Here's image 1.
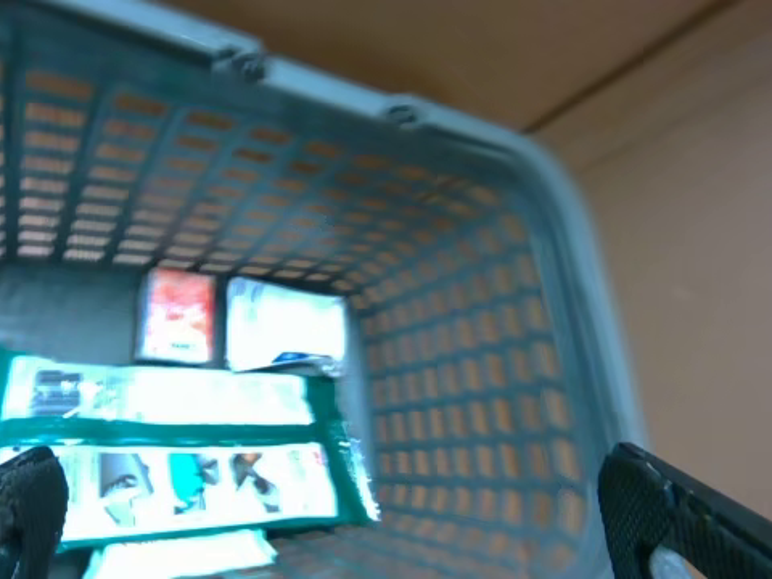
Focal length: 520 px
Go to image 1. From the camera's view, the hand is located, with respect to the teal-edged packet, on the right.
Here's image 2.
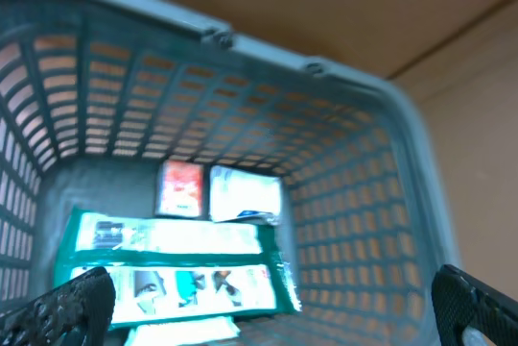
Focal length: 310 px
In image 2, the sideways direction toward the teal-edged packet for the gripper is left.
